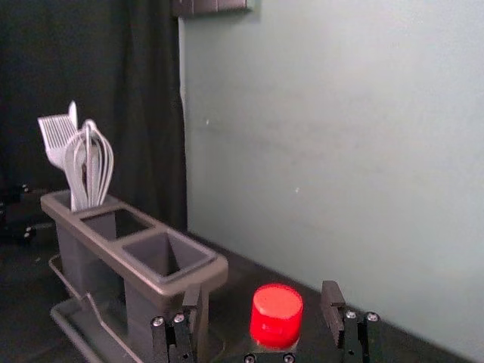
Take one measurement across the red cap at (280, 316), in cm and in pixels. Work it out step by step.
Real size ≈ 2.8 cm
Edge pixels: (251, 313), (301, 319)
Size in the image = √((301 − 251)² + (319 − 313)²) = 50 px
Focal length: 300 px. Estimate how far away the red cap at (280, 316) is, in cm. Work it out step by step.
Distance = focal length × real size ÷ size in the image = 300 × 2.8 ÷ 50 = 16.8 cm
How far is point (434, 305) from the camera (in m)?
0.645
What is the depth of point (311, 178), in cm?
75.4
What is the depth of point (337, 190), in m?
0.720
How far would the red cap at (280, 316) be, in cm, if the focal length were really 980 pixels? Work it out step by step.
Distance = focal length × real size ÷ size in the image = 980 × 2.8 ÷ 50 = 54.9 cm
